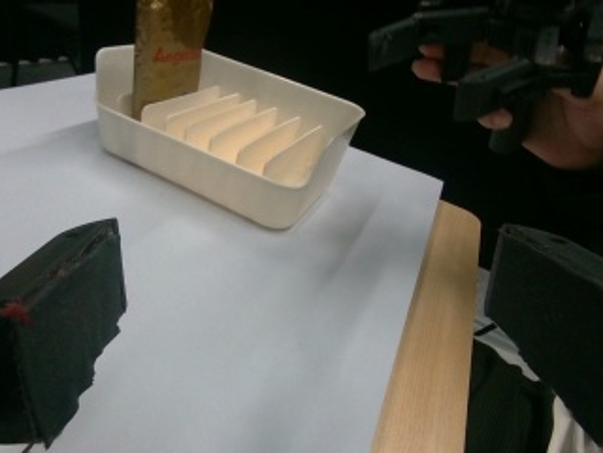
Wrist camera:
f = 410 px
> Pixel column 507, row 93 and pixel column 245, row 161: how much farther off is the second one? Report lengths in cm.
12 centimeters
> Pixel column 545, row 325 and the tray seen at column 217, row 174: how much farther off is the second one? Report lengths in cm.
26 centimeters
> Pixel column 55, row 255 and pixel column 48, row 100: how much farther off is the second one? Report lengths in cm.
38 centimeters
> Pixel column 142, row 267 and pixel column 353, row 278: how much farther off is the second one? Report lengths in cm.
6 centimeters
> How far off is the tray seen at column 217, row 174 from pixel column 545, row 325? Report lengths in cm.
29 centimeters
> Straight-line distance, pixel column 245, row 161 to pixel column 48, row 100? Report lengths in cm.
29 centimeters
